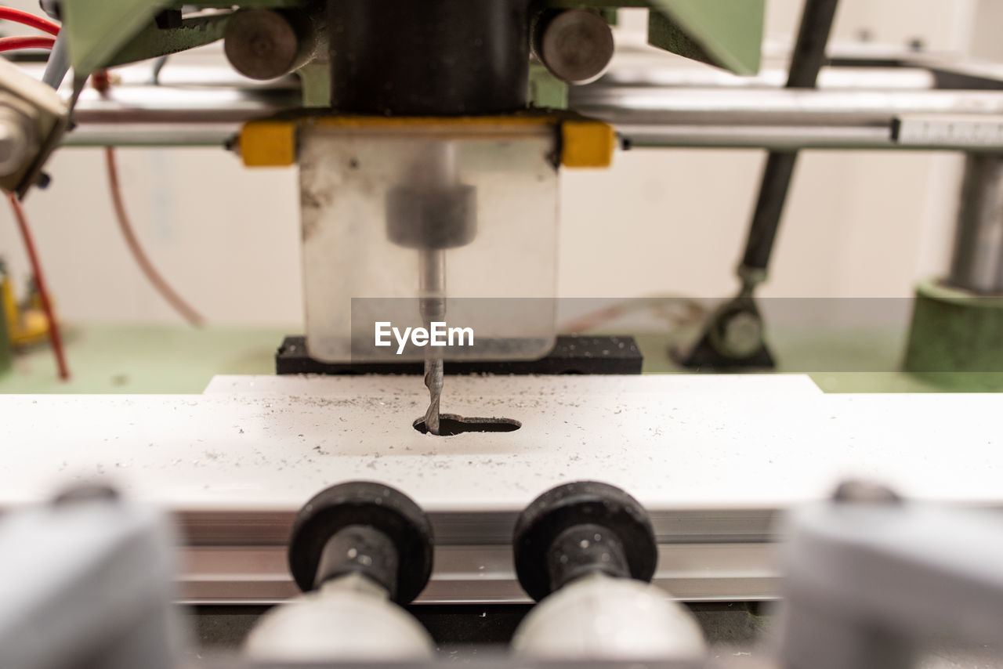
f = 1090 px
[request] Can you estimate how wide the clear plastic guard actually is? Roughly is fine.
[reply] 9cm.
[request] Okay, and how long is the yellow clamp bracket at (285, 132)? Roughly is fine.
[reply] 12cm.
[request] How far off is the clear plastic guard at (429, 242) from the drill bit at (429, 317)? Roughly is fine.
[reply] 3cm.
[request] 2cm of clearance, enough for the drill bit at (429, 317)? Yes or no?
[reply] Yes.
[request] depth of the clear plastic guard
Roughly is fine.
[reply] 36cm.
